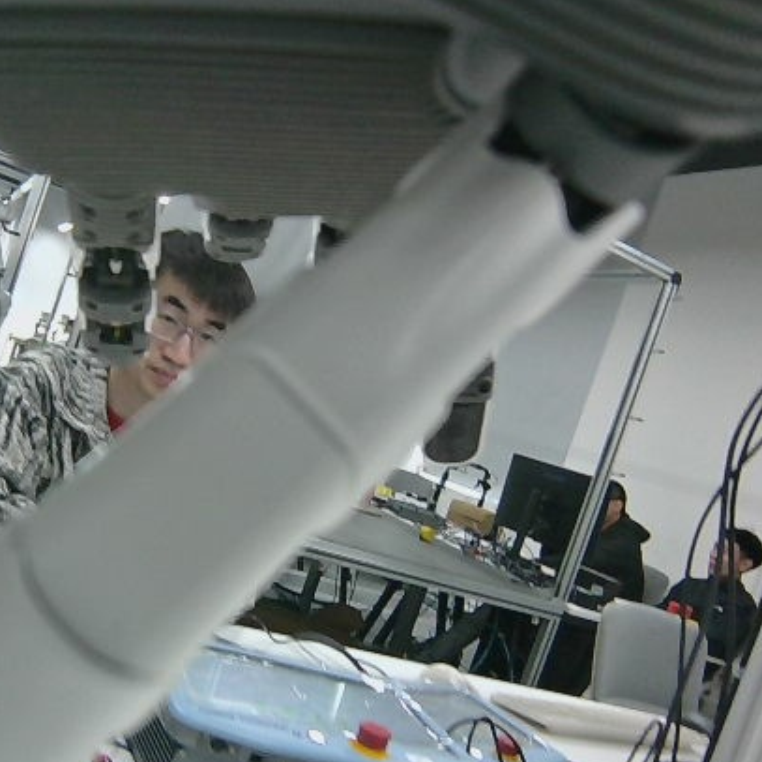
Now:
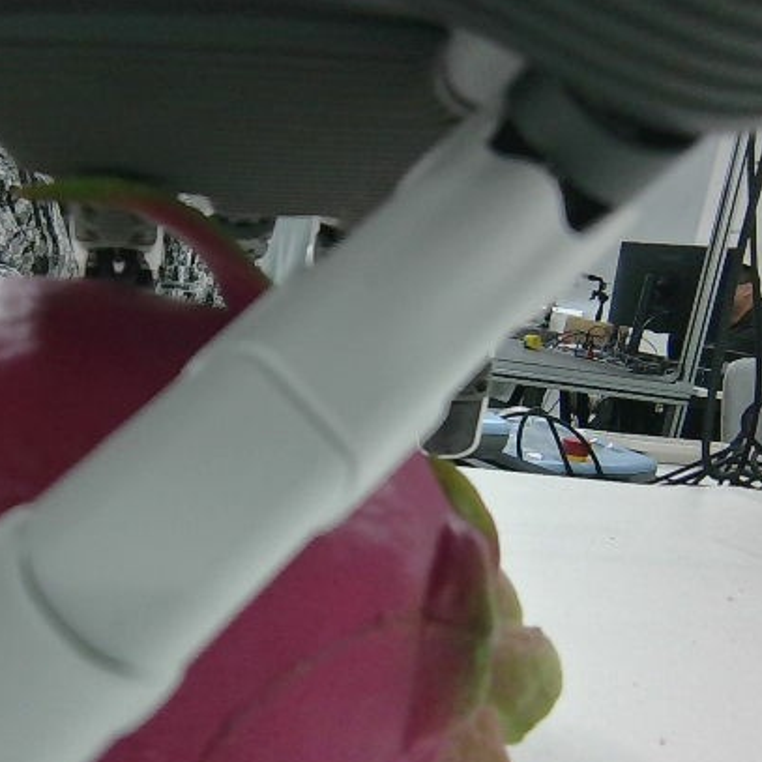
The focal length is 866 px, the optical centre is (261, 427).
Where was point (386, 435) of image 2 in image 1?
moved
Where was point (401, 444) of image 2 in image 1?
moved
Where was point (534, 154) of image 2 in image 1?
on the gripper
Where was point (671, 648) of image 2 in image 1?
out of view
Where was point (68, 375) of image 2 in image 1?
out of view
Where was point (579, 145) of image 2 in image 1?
on the gripper
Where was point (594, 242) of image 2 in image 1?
on the gripper
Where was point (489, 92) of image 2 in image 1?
on the gripper
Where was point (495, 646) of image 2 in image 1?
out of view
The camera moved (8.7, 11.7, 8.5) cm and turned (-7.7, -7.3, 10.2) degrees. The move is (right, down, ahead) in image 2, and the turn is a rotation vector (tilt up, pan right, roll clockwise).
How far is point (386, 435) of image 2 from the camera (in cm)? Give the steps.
In image 1: it moved, so can't triangulate
Depth: about 6.7 cm
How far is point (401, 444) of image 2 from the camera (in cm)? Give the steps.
In image 1: it moved, so can't triangulate
Depth: about 6.9 cm
